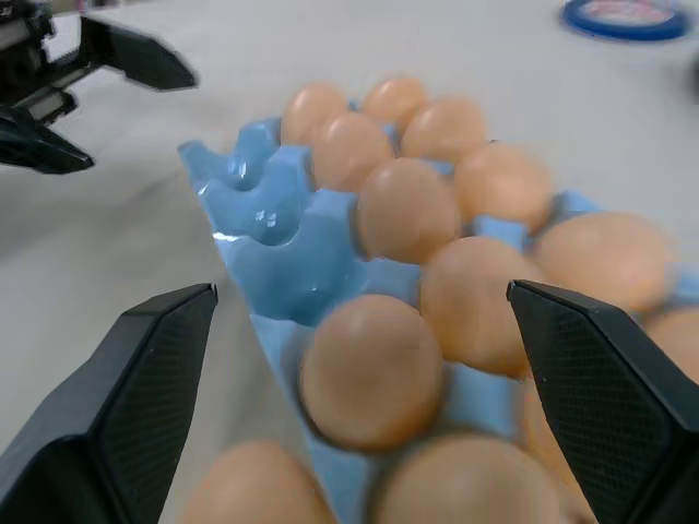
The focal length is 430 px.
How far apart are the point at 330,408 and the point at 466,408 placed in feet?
0.116

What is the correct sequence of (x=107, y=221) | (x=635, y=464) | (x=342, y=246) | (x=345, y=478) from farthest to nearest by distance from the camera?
(x=107, y=221)
(x=342, y=246)
(x=345, y=478)
(x=635, y=464)

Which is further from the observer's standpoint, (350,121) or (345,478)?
(350,121)

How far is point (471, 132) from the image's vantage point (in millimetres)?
204

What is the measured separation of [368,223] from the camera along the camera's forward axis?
6.38 inches

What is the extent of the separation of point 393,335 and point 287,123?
15.5 centimetres

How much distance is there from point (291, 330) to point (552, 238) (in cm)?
9.9

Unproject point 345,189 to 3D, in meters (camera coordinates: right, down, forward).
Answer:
(0.001, -0.031, 0.187)

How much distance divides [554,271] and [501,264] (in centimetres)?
2.8

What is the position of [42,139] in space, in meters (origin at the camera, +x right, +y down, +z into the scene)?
(-0.133, -0.054, 0.188)

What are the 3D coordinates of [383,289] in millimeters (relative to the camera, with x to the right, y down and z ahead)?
(14, 10, 146)

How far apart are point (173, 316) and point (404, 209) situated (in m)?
0.100

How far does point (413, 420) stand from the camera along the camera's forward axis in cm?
10.3

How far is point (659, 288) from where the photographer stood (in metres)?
0.138

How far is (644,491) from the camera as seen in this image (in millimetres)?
61

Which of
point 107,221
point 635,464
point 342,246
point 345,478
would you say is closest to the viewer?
point 635,464

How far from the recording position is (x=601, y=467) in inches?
2.73

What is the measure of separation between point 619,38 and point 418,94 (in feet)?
0.881

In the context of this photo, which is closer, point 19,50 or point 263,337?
point 263,337

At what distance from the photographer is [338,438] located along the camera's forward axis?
0.351ft

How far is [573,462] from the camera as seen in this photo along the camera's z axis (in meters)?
0.077

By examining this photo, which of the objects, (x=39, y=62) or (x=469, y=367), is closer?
(x=469, y=367)

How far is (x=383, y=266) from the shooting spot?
0.153 m
